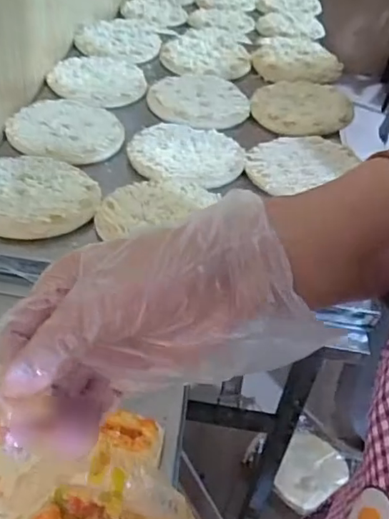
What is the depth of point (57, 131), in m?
0.982
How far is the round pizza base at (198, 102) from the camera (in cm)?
113.6
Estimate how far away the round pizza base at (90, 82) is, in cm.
118.1
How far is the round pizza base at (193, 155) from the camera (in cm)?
95.7
